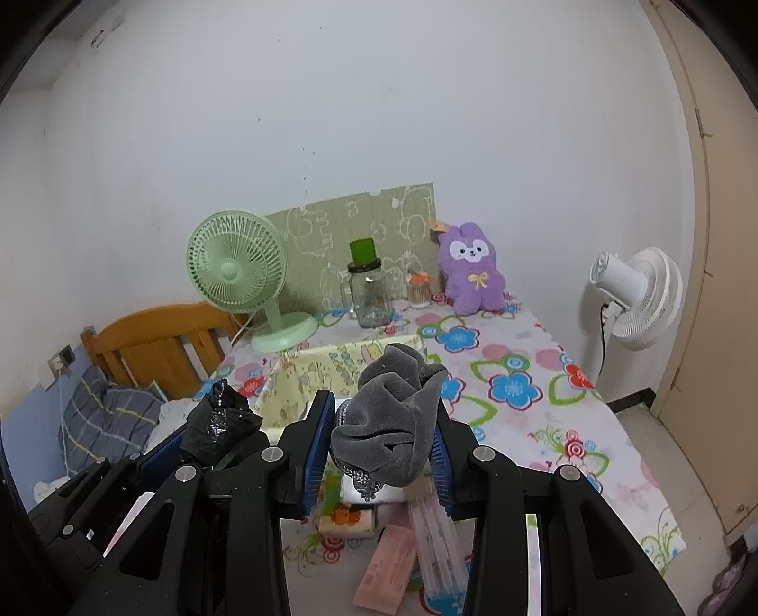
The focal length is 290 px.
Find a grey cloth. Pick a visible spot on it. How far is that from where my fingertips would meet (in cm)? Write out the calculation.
Where the fingertips would meet: pixel (379, 405), depth ~ 12.9 cm
Grey cloth: pixel (385, 435), depth ~ 8.8 cm
Ahead = object depth - fingertip depth = 8.8 - 12.9 = -4.1 cm
Right of the fingertips ~ 0.2 cm
Down from the fingertips ~ -0.2 cm
Total distance = sqrt(ahead**2 + right**2 + down**2) = sqrt((-4.1)**2 + 0.2**2 + (-0.2)**2) = 4.1 cm
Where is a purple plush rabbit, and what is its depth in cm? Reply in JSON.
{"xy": [467, 253], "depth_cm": 60.6}
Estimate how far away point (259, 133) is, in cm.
56.8
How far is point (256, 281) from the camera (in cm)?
51.8
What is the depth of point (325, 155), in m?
0.602
